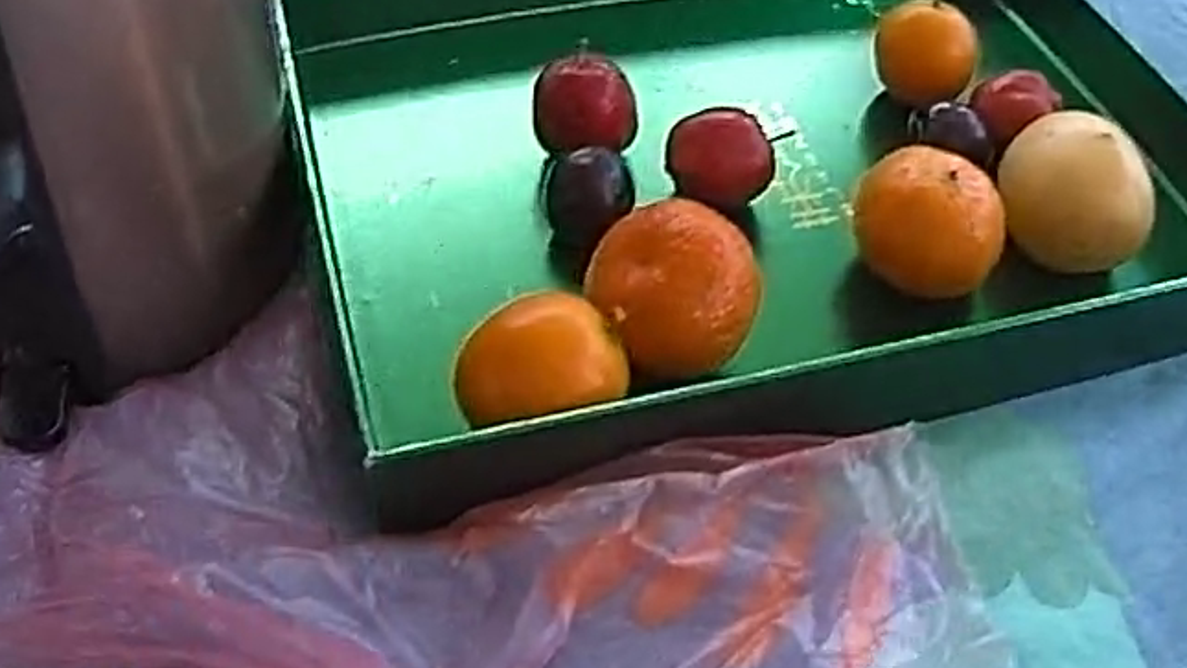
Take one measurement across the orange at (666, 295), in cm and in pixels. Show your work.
True span ≈ 4.1 cm
Edge pixels: (613, 330), (749, 241)
Apparent span = √((749 - 613)² + (330 - 241)²) = 163 px
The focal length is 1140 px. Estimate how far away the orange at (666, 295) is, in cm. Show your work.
Distance = focal length · true span / apparent span = 1140 · 4.1 / 163 = 28.7 cm
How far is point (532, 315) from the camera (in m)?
0.27
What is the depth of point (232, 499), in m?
0.27
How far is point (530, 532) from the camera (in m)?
0.25
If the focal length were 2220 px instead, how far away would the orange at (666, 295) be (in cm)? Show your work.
Distance = focal length · true span / apparent span = 2220 · 4.1 / 163 = 55.8 cm
